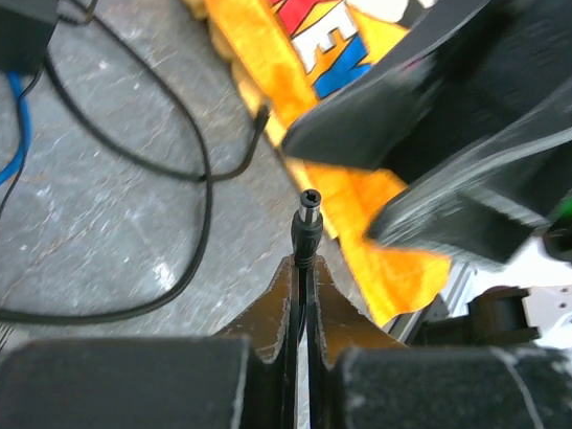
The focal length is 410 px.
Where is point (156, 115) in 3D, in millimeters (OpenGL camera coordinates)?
(-112, 86, -363)

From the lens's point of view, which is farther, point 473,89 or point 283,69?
point 283,69

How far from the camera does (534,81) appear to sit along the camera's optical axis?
143mm

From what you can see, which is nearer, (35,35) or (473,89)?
(473,89)

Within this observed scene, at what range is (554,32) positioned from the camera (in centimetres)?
14.2

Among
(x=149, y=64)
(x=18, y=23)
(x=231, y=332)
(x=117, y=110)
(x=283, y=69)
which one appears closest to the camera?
(x=231, y=332)

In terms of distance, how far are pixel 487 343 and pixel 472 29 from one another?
0.410 metres

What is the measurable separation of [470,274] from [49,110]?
2.354 ft

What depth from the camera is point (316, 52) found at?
1.401ft

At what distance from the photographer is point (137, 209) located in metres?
0.318

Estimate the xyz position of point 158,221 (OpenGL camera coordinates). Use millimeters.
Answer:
(-99, -5, -326)

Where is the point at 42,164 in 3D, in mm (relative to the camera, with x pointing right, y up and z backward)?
(-162, 33, -280)

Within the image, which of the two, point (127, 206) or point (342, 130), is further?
point (127, 206)

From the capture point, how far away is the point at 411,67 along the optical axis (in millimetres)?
144

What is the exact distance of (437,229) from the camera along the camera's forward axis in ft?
0.440

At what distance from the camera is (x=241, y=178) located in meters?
0.411

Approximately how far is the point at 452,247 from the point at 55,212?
0.813 feet

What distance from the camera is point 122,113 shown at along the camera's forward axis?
1.115ft

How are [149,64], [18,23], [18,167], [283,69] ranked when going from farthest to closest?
[283,69] → [149,64] → [18,167] → [18,23]

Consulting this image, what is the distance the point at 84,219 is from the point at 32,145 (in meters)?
0.058

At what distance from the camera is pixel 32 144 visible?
0.918 ft

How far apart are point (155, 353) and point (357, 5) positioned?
45.1 centimetres

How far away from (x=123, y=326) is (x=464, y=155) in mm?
245
